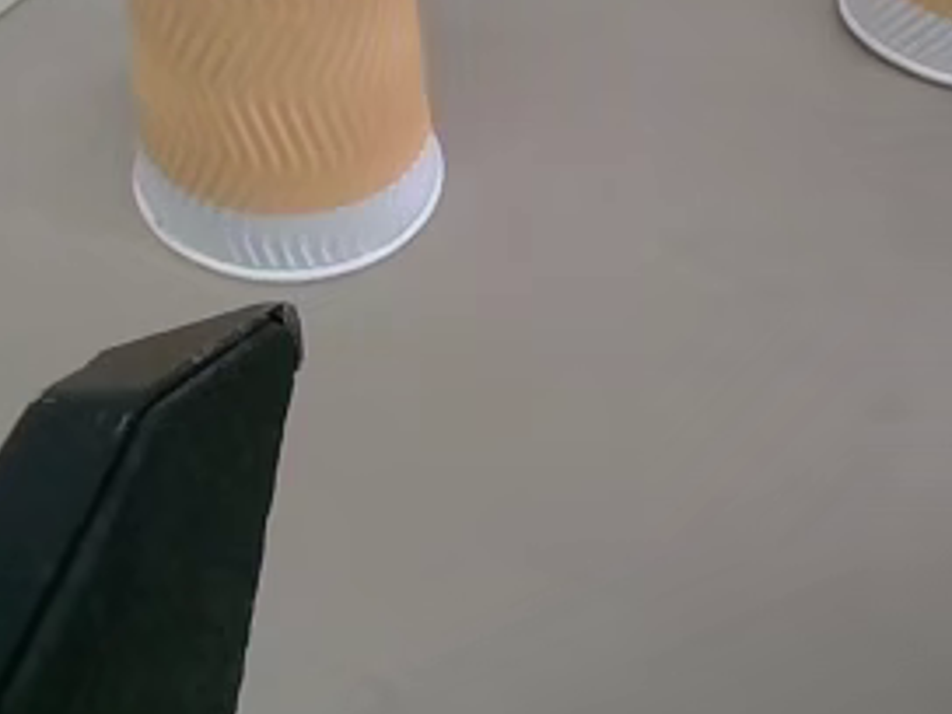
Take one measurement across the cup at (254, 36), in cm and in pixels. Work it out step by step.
True size ≈ 5.7 cm
Endpoints: (134, 42), (417, 29)
Size in pixels = √((417 - 134)² + (42 - 29)²) = 283 px
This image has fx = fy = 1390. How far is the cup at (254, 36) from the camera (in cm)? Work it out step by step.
Distance from the camera = focal length · true size / size in pixels = 1390 · 5.7 / 283 = 28.0 cm
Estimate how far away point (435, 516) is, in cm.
26.8
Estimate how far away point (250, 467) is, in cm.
9.1
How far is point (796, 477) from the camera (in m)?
0.281
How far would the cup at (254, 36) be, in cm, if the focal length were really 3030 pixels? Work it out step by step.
Distance from the camera = focal length · true size / size in pixels = 3030 · 5.7 / 283 = 61.0 cm
